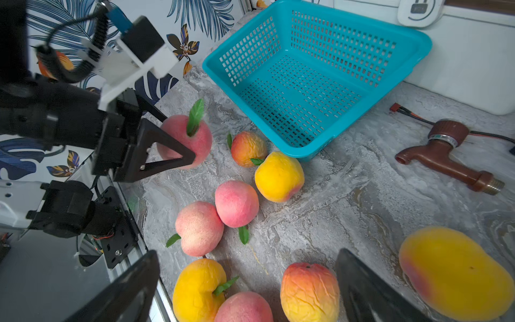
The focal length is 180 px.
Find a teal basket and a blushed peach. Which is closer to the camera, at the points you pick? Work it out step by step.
Teal basket: pixel (312, 62), depth ≈ 45.1 cm
Blushed peach: pixel (245, 307), depth ≈ 22.1 cm
Compare the depths: 22.1 < 45.1
Answer: blushed peach
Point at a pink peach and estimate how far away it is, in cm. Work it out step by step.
Location: (236, 201)
Opposite edges: (216, 208), (257, 197)
Size in the image = √((257 − 216)² + (208 − 197)²) = 42 px
Actual size ≈ 6.9 cm
Distance from the camera = focal length × actual size / size in the image = 180 × 6.9 / 42 = 29.6 cm
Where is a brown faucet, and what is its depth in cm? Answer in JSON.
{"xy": [448, 134], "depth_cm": 25.6}
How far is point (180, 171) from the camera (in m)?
0.446
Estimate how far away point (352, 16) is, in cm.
32.3
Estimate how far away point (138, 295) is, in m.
0.078
